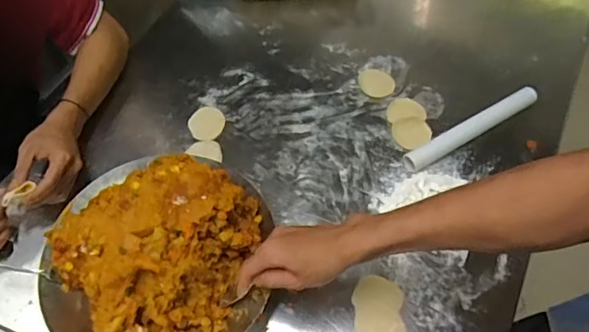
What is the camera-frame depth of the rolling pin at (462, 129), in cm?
79.5
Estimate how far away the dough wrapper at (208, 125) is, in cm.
83.1
